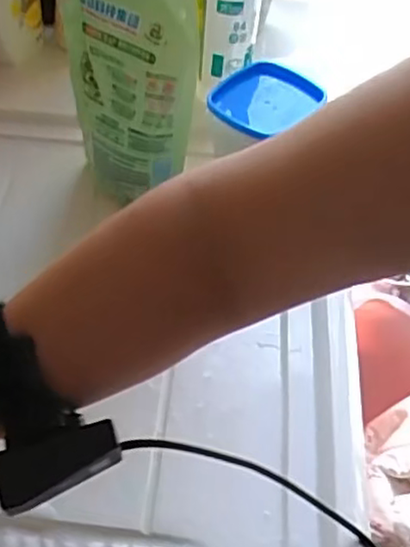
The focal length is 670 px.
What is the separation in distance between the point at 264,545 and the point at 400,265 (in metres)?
0.26

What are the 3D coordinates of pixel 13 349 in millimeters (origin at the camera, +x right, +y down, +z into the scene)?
(-101, 40, 344)

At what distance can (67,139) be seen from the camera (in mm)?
738

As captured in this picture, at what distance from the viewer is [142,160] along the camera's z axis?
62.6 centimetres

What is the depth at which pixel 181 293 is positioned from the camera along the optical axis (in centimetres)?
33.2

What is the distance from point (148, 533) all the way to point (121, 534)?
0.062 feet

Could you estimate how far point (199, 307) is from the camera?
337mm

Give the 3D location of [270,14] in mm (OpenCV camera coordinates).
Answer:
(85, -348, 934)

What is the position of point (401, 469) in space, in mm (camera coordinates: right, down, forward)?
(371, 372, 1275)

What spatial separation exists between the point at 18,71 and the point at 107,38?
270 millimetres

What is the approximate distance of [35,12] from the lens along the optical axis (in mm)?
790

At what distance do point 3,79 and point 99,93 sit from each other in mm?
242

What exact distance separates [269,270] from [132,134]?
0.33 meters

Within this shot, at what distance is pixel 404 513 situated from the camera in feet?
4.06

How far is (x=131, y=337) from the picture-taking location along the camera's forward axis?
346 millimetres

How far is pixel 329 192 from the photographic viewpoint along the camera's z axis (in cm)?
29.2

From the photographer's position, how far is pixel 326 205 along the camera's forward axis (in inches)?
11.64
